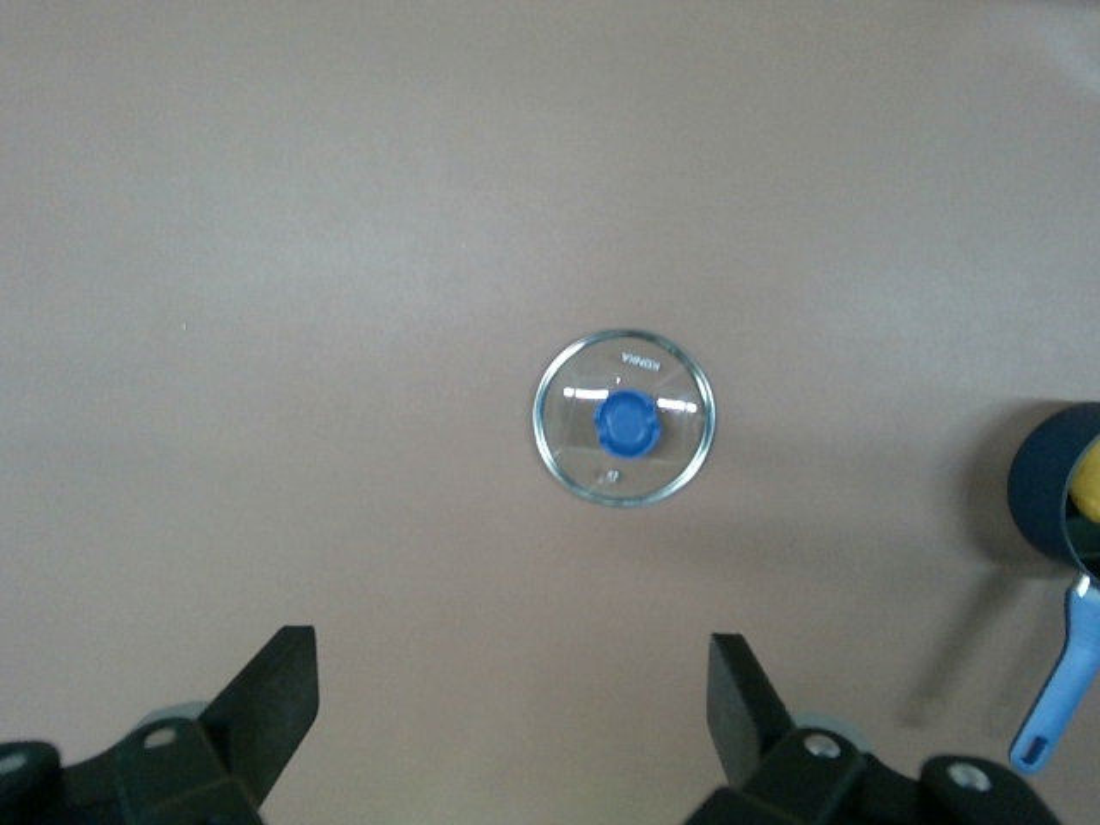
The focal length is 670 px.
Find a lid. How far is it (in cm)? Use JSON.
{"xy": [623, 420], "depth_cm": 58.9}
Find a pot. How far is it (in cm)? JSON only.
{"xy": [1051, 511], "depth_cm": 56.5}
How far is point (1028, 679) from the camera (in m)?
0.66
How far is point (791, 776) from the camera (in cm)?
9.8
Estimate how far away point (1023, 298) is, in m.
0.62
